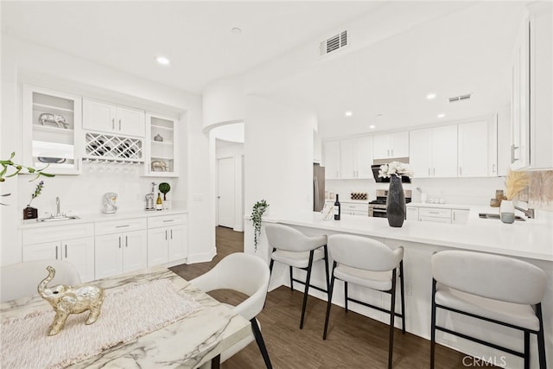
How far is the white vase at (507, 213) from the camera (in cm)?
234.0
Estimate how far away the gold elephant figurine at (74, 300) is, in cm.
95.5
